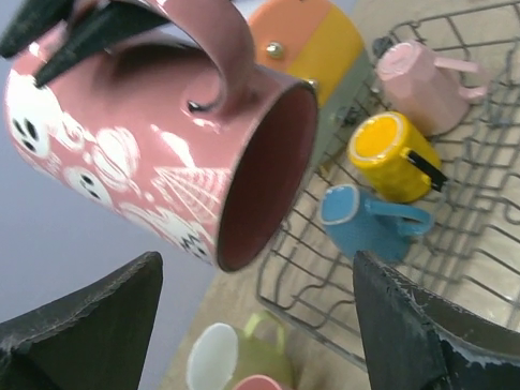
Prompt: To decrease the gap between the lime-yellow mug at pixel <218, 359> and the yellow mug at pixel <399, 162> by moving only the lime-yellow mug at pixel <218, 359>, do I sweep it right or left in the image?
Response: Right.

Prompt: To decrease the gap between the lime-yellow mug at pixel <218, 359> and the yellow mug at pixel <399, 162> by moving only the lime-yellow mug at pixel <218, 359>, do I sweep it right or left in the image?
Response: Right.

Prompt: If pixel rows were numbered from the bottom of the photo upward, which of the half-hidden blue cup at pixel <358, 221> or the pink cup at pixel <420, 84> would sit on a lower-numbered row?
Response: The half-hidden blue cup.

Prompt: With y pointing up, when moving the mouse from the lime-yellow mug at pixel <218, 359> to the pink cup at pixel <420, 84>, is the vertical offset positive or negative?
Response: Positive.

